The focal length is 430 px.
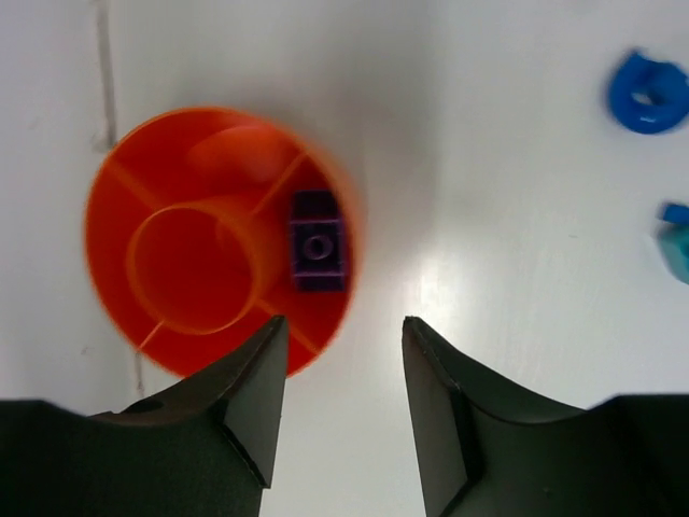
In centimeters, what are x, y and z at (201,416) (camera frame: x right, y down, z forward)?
(-2.4, 2.4, 6.6)

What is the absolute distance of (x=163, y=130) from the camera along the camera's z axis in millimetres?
218

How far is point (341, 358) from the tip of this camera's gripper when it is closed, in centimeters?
18.2

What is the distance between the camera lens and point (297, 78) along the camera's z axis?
0.915 ft

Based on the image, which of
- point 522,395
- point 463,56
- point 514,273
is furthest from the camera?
point 514,273

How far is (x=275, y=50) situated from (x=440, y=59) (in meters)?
0.108

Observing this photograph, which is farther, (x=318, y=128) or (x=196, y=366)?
(x=318, y=128)

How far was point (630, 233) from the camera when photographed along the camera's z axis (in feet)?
0.908

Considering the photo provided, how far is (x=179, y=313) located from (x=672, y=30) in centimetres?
32.1

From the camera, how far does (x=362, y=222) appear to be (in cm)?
29.7

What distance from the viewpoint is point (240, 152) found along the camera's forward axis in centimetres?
27.1

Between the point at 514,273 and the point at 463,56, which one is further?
the point at 514,273

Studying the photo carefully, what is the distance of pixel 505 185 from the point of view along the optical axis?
0.917ft

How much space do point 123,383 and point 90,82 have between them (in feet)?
0.766

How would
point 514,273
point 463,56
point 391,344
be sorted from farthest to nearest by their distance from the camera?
point 391,344, point 514,273, point 463,56

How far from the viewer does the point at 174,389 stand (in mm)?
85

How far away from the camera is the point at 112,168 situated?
21.4 centimetres

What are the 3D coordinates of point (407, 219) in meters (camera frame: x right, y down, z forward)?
(0.038, -0.031, 0.292)

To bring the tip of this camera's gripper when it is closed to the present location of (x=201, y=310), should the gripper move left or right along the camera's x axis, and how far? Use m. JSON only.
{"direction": "left", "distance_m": 0.074}

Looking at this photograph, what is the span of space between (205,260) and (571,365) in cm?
26.4

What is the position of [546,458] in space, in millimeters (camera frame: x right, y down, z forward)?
(22, 22, 48)

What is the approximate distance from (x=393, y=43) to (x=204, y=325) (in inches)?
8.09

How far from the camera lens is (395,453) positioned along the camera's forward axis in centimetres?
33.8

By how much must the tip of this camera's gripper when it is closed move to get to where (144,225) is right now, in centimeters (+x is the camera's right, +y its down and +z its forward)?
(-9.1, -3.9, 4.2)

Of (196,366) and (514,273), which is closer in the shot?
(196,366)

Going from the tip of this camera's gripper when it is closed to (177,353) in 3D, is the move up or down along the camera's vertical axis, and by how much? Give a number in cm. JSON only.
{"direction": "down", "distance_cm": 3.1}

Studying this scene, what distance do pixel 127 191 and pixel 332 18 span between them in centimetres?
16.4
